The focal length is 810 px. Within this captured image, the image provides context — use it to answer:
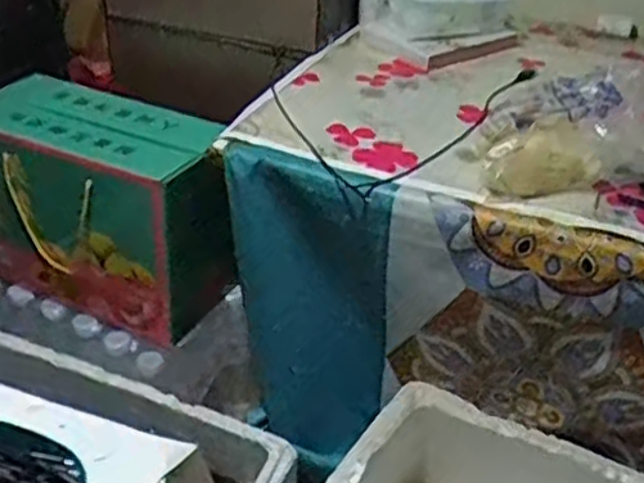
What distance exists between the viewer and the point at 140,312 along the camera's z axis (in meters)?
1.01

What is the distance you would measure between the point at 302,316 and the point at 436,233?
0.688 feet

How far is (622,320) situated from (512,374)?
14.2 centimetres

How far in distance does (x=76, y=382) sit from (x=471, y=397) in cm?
46.4

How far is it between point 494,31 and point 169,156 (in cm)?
44.9

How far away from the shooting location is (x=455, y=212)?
730mm

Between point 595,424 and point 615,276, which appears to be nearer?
point 615,276

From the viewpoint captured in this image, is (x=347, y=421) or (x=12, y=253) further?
(x=12, y=253)

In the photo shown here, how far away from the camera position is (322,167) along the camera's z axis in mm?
771

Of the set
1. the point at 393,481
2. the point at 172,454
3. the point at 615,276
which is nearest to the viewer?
the point at 172,454

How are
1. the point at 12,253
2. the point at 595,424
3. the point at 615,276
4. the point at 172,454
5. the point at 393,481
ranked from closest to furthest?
the point at 172,454 → the point at 615,276 → the point at 595,424 → the point at 393,481 → the point at 12,253

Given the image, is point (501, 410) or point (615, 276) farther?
point (501, 410)

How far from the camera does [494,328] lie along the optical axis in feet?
2.60

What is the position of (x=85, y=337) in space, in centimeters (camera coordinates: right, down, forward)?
(-30.2, 12.3, 104.6)

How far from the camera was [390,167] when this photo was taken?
2.575 feet

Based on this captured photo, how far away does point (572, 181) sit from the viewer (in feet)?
2.45

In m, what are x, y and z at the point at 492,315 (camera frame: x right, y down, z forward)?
(0.167, 0.072, 0.785)

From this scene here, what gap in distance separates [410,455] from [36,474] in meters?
0.54

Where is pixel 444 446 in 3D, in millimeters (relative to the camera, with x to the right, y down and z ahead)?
(133, 223, 878)

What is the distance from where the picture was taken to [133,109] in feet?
3.37

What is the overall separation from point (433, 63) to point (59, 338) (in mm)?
597

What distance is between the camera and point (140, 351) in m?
1.00

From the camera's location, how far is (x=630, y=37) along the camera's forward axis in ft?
3.73
